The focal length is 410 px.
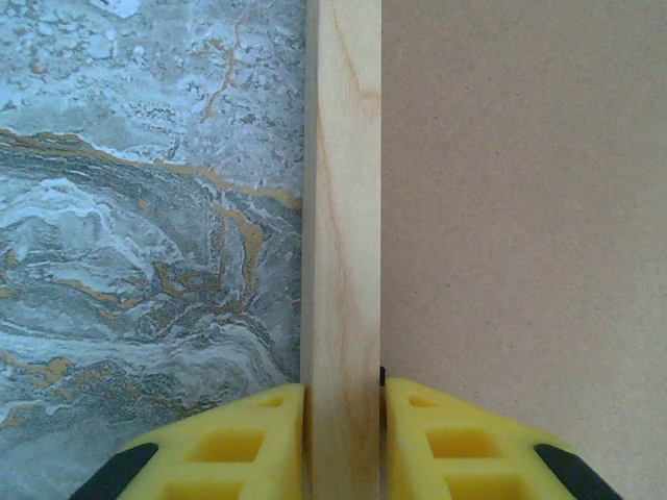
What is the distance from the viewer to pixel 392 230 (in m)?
0.109

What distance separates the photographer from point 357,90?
9.2 centimetres

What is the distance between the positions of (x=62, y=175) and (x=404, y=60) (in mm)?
89

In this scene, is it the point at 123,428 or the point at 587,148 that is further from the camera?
the point at 587,148

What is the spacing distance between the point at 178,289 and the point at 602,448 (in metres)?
0.130

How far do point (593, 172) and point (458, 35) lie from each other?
0.193ft

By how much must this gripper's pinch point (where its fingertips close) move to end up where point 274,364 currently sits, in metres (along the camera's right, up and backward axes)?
(-0.017, 0.008, -0.005)

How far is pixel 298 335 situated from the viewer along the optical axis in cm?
10.0

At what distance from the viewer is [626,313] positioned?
0.414ft

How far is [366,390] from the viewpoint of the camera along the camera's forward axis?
0.297 feet

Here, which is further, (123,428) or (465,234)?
(465,234)

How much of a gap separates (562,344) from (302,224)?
0.085m

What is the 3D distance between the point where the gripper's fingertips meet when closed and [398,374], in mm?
22

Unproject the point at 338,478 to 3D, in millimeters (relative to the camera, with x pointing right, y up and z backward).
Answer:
(0, -49, -86)

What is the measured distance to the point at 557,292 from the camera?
0.121 m

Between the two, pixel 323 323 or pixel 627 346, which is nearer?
pixel 323 323

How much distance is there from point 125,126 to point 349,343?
0.070 m

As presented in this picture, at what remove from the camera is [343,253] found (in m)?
0.090

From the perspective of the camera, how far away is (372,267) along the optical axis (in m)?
0.092

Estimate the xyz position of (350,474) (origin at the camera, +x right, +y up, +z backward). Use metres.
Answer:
(0.003, -0.048, -0.088)

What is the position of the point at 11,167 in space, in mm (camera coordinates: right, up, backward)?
(-68, 17, -85)

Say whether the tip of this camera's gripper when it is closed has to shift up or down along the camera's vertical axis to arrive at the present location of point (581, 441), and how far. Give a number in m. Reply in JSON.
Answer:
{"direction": "down", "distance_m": 0.022}

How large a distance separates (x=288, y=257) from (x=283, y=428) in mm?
43

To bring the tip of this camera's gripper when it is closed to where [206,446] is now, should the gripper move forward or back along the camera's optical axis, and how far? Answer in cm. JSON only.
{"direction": "back", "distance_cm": 2.5}

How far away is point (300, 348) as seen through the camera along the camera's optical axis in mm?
99
